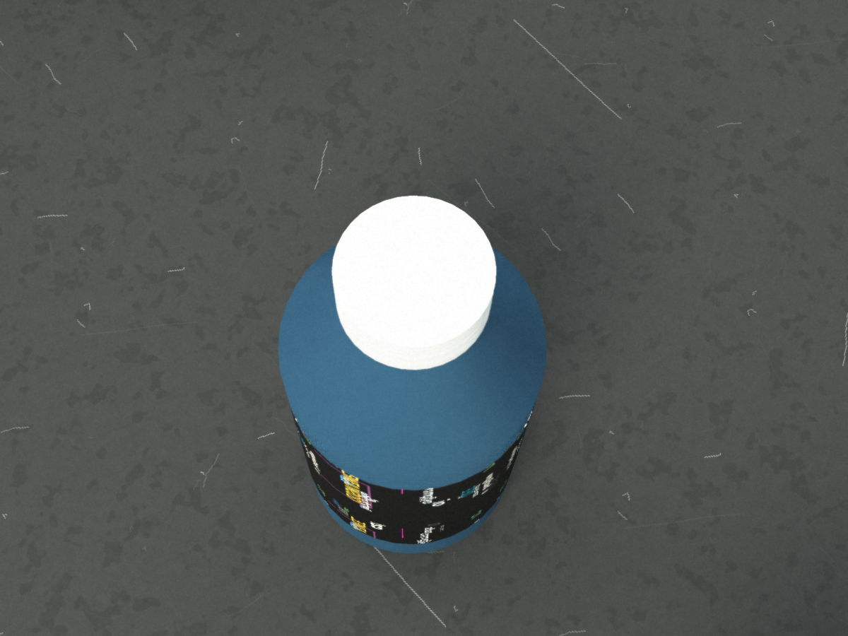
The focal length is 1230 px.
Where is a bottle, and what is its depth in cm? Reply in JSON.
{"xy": [412, 374], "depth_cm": 23.7}
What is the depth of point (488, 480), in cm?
28.7
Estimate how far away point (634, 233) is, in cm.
37.8
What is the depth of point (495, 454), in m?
0.263
